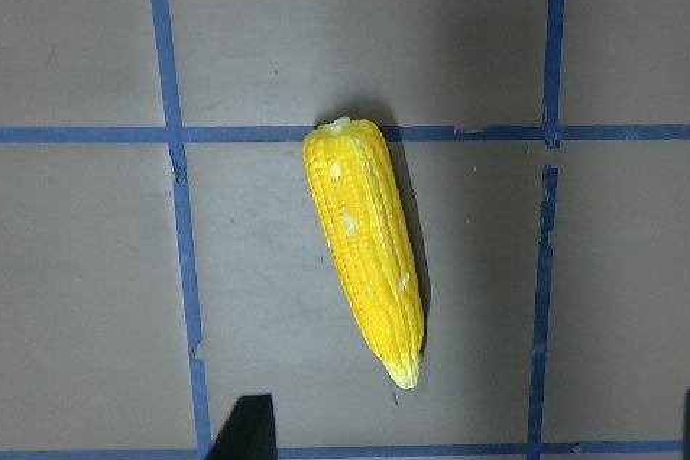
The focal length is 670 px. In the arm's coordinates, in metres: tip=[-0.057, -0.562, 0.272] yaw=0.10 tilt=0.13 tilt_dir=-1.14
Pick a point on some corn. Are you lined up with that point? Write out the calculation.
Corn: at (346, 154)
Going straight down, the gripper lands at: (426, 159)
Gap right in the image ~ -0.047 m
Gap up in the image ~ 0.016 m
Image right, in the arm's axes = (cos(yaw), sin(yaw)) = (cos(0.10), sin(0.10)) = (0.995, 0.100)
Image up, in the arm's axes = (-sin(yaw), cos(yaw)) = (-0.100, 0.995)
Move = gap right * image right + gap up * image up = -0.047 * (0.995, 0.100) + 0.016 * (-0.100, 0.995) = (-0.048, 0.011) m
New position = tip + move = (-0.057, -0.562) + (-0.048, 0.011) = (-0.105, -0.551) m
Distance to move = sqrt((-0.048)**2 + 0.011**2) = 0.049 m
Lined up (within 0.02 m)? 0.049 >= 0.02, so no
